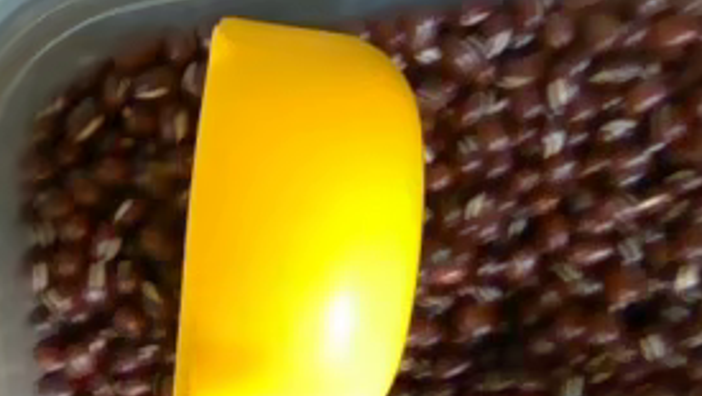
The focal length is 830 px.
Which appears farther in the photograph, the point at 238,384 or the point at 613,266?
the point at 613,266

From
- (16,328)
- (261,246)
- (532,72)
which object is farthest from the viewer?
(532,72)

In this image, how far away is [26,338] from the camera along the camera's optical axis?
0.135 m

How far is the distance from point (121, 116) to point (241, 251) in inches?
1.94

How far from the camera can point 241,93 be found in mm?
110

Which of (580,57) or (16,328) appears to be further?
(580,57)

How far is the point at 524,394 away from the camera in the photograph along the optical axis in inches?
6.73

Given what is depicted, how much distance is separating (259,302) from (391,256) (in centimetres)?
1.9

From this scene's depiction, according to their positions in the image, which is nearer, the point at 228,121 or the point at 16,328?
the point at 228,121

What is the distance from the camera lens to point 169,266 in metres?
0.143

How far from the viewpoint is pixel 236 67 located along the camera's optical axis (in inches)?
4.44

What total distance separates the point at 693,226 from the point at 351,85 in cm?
7.7

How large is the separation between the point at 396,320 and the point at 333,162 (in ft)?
0.075

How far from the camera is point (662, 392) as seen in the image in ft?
0.551

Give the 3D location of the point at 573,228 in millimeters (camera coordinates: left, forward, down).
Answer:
(-40, 166, 6)

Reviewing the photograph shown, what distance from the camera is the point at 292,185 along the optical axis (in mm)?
107

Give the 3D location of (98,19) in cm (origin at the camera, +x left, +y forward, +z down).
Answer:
(3.9, 12.4, -2.8)

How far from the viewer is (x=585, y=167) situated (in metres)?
0.163

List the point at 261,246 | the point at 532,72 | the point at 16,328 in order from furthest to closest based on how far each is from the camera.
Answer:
the point at 532,72 > the point at 16,328 > the point at 261,246

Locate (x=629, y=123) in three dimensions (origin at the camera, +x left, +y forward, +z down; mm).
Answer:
(-48, 160, -13)

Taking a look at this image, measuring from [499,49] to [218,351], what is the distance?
0.080m

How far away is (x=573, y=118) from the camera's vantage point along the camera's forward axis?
16.0 centimetres
